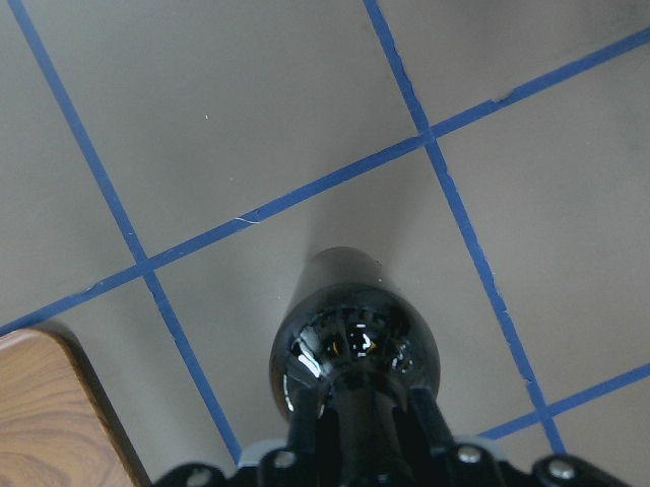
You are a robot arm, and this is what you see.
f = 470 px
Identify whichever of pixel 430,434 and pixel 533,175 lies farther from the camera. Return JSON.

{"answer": "pixel 533,175"}

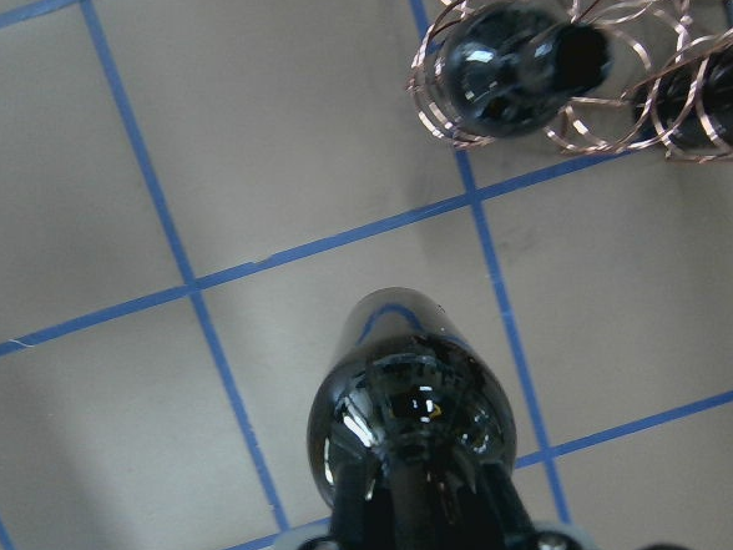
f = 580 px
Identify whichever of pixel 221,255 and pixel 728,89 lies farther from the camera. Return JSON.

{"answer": "pixel 221,255"}

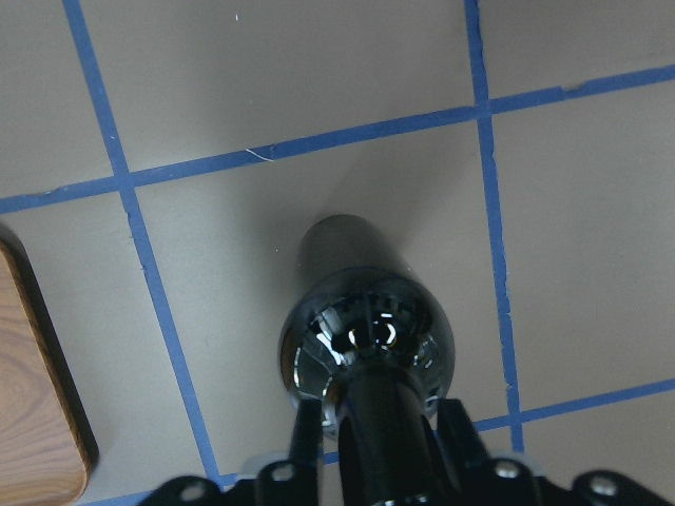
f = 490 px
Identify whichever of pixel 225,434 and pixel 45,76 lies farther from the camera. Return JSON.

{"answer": "pixel 225,434"}

